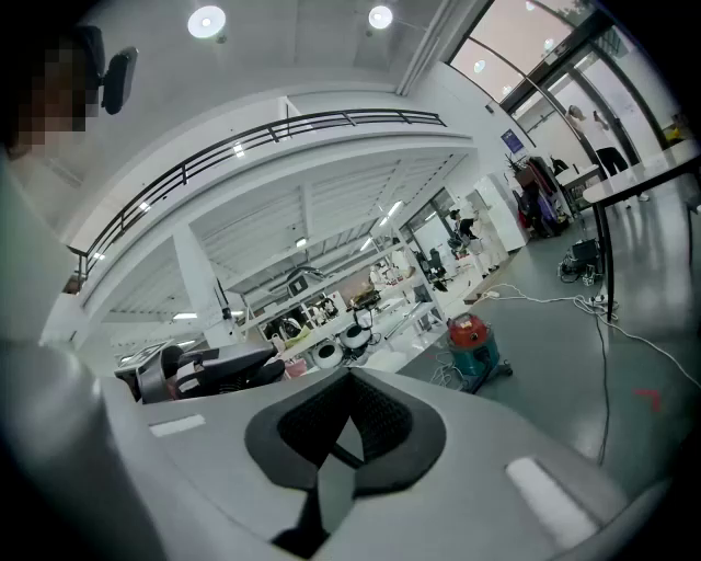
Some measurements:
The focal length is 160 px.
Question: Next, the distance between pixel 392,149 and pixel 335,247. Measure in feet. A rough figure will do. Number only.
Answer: 6

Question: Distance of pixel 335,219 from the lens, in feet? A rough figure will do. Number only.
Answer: 12

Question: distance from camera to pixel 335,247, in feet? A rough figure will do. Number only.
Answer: 8

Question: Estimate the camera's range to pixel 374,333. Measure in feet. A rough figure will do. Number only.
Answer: 6

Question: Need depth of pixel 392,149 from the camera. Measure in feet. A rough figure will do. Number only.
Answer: 6

